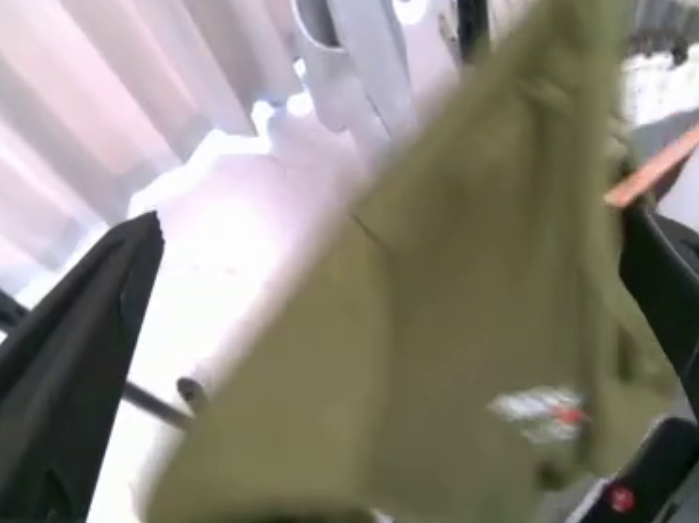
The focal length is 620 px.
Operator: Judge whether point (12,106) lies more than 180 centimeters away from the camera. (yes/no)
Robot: no
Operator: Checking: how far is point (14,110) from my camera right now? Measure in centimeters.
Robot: 119.7 centimeters
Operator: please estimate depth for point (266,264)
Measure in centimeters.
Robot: 140.6 centimeters
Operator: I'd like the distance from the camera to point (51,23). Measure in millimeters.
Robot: 1155 millimeters
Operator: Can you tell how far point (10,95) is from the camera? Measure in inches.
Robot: 46.4 inches
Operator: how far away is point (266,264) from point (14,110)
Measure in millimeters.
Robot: 605 millimeters
